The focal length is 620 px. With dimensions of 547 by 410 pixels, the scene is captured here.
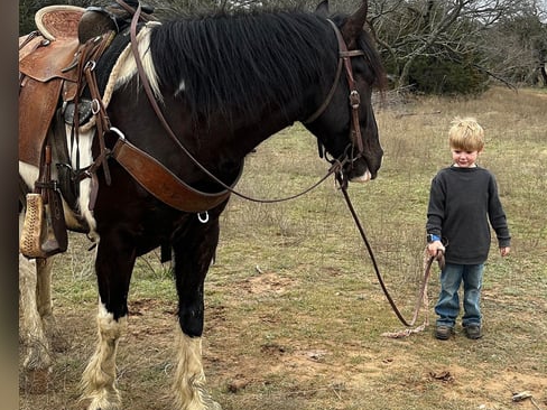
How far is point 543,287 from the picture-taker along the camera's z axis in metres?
5.18

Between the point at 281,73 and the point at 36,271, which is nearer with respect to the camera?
the point at 281,73

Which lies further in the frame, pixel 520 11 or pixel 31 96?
pixel 520 11

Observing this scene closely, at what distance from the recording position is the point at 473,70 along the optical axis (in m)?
26.6

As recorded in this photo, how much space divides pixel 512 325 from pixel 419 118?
1370cm

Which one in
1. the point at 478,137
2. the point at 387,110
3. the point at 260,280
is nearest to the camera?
the point at 478,137

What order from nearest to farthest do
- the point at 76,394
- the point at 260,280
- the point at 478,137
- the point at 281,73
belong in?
the point at 281,73 < the point at 76,394 < the point at 478,137 < the point at 260,280

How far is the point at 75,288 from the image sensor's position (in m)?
5.13

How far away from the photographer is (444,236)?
4.39 metres

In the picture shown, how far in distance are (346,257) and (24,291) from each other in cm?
312

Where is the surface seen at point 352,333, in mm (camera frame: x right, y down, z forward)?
(551, 889, 4270)

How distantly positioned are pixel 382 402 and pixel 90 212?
5.92ft

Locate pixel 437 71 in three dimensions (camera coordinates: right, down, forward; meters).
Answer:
(7.12, -5.81, 26.21)

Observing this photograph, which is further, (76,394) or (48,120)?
(76,394)

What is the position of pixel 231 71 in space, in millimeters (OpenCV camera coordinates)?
(-185, -598, 2756)

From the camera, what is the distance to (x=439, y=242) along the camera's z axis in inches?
163

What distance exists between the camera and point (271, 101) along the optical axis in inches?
110

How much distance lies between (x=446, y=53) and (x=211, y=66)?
24969 millimetres

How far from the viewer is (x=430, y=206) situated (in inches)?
170

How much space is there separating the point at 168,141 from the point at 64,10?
1949mm

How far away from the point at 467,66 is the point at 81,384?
85.4 feet

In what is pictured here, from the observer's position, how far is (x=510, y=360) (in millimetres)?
3826

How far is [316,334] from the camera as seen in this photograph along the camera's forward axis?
168 inches
